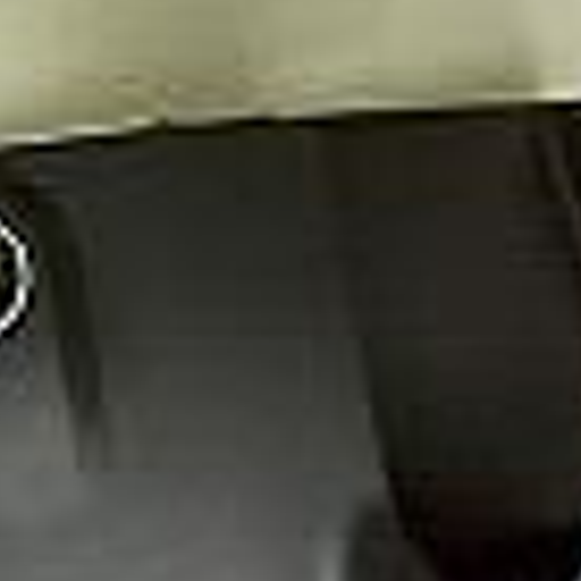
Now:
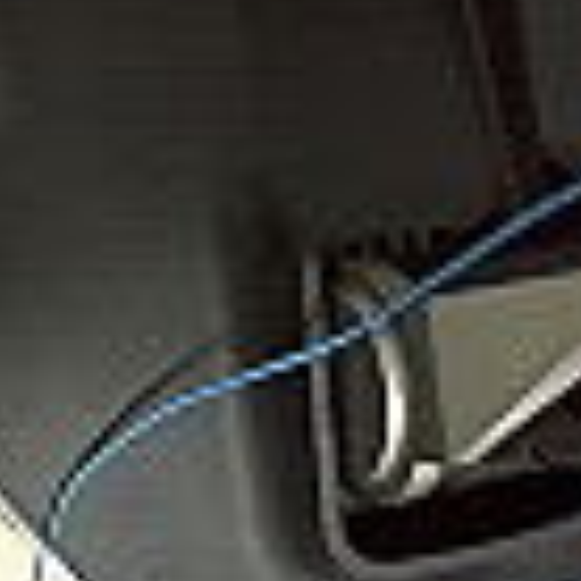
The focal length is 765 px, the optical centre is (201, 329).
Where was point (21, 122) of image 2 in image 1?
[99, 486]
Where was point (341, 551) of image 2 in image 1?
out of view
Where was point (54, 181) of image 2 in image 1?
[141, 558]
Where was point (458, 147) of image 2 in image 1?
out of view
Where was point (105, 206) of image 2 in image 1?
out of view
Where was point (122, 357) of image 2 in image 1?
out of view
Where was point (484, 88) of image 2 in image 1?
out of view
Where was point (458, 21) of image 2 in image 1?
[578, 276]
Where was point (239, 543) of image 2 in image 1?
out of view
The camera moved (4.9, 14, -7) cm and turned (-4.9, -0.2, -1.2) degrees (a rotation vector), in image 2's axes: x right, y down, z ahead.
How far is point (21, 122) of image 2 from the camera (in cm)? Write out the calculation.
Same point in image 1: (99, 486)
Lens distortion: small
Without the rotation = (99, 486) rotated by (4.9, 0.2, 1.2) degrees = (101, 417)
Shift in y = 417 - 122 = 295 px
Pixels from centre = 417 - 329 = 88 px
Depth = (focal length * move down - pixels from centre * move ahead) / shift = (765 * 14 - 88 * (-7)) / 295 = (10710 - (-616)) / 295 = 11326 / 295 = 38.4 cm
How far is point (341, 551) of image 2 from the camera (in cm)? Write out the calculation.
Same point in image 1: out of view, so can't triangulate
Depth ~ 38.9 cm
